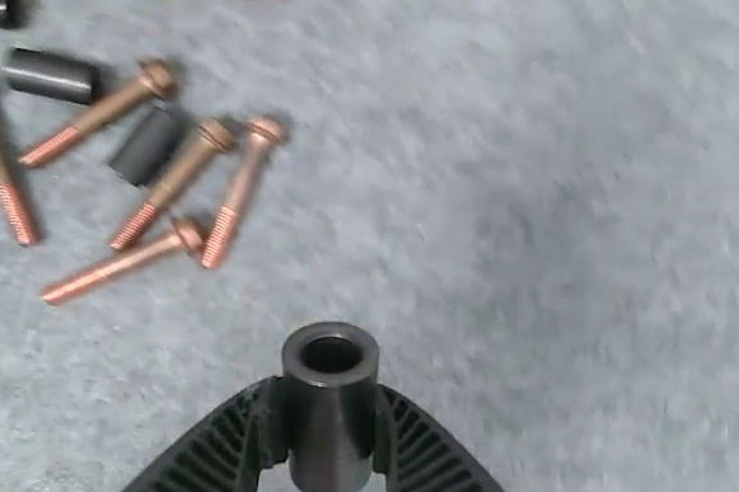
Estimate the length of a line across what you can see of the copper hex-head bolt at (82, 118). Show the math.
Actual size ≈ 7.2 cm
Edges: (28, 148), (172, 70)
Size in the image = √((172 - 28)² + (148 - 70)²) = 164 px
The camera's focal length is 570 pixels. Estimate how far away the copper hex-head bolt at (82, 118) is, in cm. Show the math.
Distance from the camera = focal length × actual size / size in the image = 570 × 7.2 / 164 = 25.0 cm
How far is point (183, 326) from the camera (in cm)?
27.4
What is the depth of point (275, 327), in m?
0.280
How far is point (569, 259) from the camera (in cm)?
30.0
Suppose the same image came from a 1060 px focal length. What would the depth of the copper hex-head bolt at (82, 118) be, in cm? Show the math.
Distance from the camera = focal length × actual size / size in the image = 1060 × 7.2 / 164 = 46.5 cm
